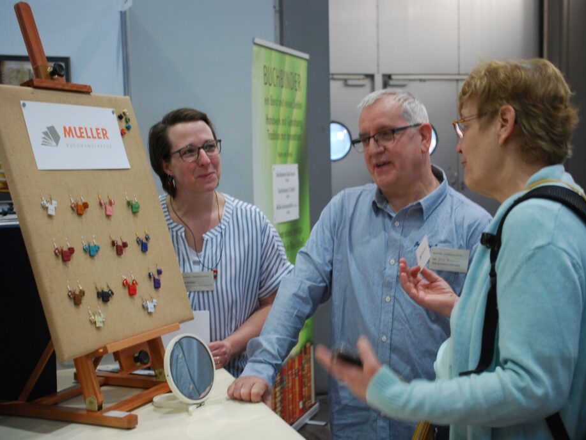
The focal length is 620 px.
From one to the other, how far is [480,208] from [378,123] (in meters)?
0.47

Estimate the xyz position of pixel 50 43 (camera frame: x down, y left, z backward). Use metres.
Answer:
(-0.99, 1.36, -3.49)

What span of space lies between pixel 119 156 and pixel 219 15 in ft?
8.18

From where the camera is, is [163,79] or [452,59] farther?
[452,59]

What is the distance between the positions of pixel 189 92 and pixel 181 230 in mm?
1846

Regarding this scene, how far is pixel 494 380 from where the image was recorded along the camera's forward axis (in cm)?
109

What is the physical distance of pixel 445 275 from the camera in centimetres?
197

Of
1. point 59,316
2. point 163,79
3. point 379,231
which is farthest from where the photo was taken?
point 163,79

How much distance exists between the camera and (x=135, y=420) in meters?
1.51

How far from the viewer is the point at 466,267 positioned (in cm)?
192

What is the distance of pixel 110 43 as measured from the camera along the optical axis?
366cm

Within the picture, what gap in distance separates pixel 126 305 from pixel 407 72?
5.75m

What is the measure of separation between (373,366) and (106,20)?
309 centimetres

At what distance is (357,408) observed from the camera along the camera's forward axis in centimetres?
201

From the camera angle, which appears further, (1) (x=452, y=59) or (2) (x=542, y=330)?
(1) (x=452, y=59)

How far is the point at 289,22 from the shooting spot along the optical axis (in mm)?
4326

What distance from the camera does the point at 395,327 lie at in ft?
6.43

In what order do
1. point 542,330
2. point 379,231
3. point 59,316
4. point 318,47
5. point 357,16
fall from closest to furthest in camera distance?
point 542,330 → point 59,316 → point 379,231 → point 318,47 → point 357,16

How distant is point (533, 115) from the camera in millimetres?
1246

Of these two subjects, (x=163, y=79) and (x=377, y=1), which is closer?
(x=163, y=79)

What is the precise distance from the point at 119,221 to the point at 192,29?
253 cm

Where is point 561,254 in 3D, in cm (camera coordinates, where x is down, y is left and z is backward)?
(6, -47, -107)

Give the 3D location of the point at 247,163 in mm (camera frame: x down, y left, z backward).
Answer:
(-379, 308, -4160)
